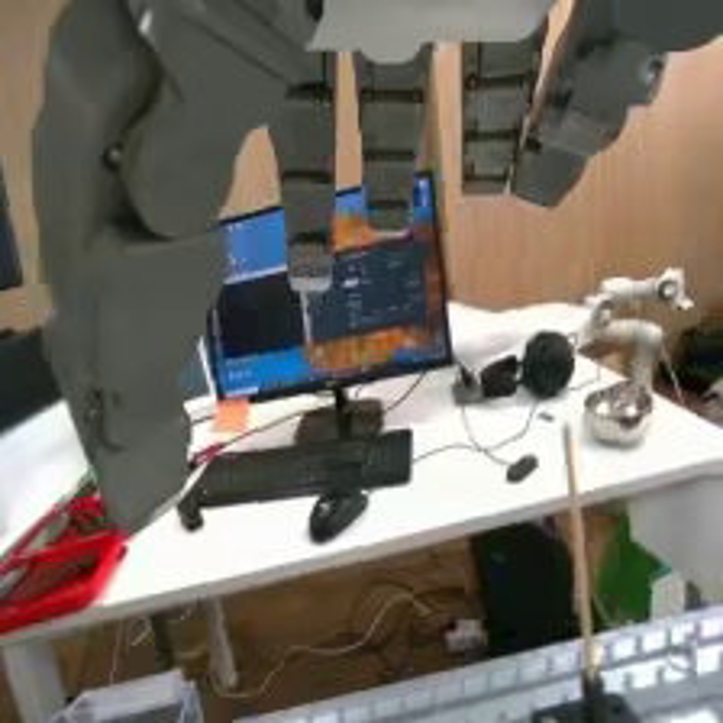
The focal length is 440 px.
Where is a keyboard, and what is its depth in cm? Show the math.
Pixel: (385, 459)
Opposite edges: (188, 495), (410, 449)
Size in the image = √((410 − 188)² + (495 − 449)²) = 227 px
Physical size ≈ 43.6 cm
Distance from the camera = focal length × physical size ÷ size in the image = 440 × 43.6 ÷ 227 = 84.5 cm
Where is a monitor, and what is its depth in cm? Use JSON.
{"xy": [382, 314], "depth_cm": 98.6}
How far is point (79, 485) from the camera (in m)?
1.09
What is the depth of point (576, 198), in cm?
249.4
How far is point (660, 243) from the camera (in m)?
2.62
